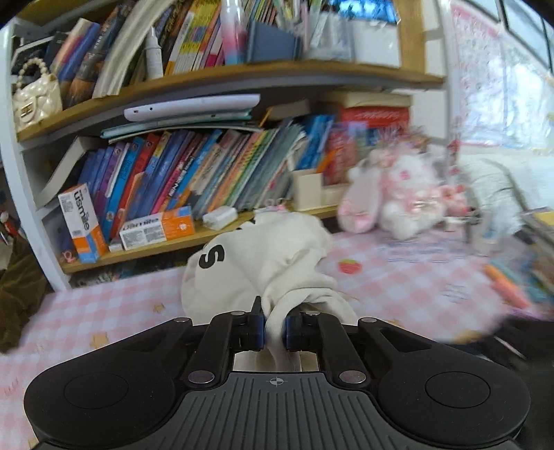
> How far away does pixel <361, 297> sit from the point where this was shot? Measure in centimetres.
Pixel <361, 297> lies at roughly 33.7 centimeters from the camera.
> For the log: distance between pixel <281, 344> and pixel <408, 430>? Measure in centimetres.
Pixel <281, 344> and pixel <408, 430> sit about 7.2 centimeters from each other.
> Give an estimate of the distance between pixel <119, 335> and pixel <422, 210>. Measure in centimetres.
A straight line from pixel <119, 335> to pixel <422, 210> would be 54.7 centimeters long.
